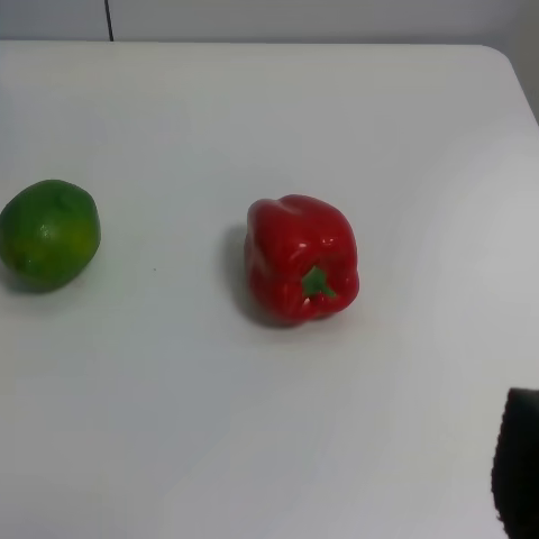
**In the camera image, is it false that the lime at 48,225 isn't on the red bell pepper at 301,249's left? Return JSON.**
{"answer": "yes"}

**Measuring horizontal pixel position from the image's left edge, is the red bell pepper at 301,249 nearer to that edge than the lime? Return JSON.**
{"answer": "no"}

